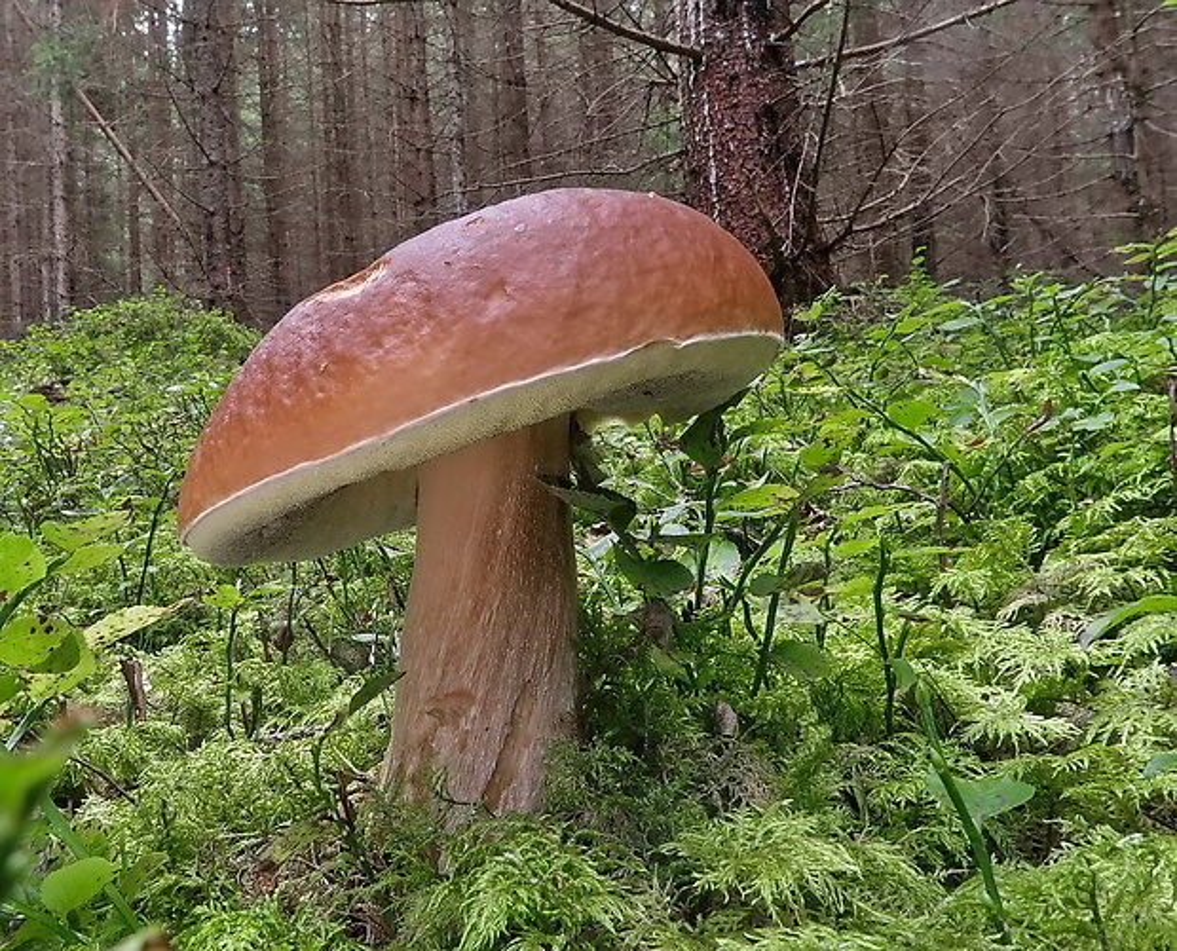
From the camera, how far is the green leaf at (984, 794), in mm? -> 249 mm
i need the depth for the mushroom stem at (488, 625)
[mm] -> 336 mm
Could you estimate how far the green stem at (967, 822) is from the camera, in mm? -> 234 mm
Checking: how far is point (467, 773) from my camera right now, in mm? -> 325 mm
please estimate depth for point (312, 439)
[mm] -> 279 mm
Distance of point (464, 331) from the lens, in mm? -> 277 mm
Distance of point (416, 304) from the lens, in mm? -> 284 mm
